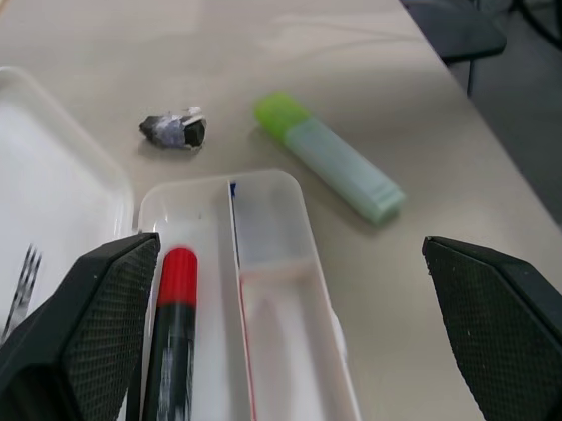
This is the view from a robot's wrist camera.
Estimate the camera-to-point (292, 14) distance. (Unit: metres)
0.379m
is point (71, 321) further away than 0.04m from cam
yep
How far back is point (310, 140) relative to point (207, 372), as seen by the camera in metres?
0.090m
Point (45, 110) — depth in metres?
0.173m
